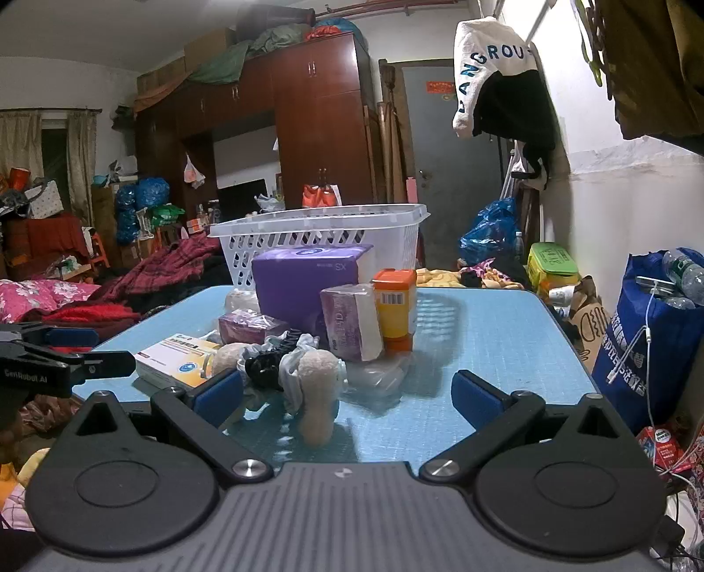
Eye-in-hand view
Compute the depth of the orange bottle in camera coordinates. Don't guess: give N/A if it isn't shown. Roughly 272 mm
Point to a purple box. Don't guess: give N/A if it isn't shown. (x=304, y=280)
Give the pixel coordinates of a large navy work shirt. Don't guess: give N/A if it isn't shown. N/A
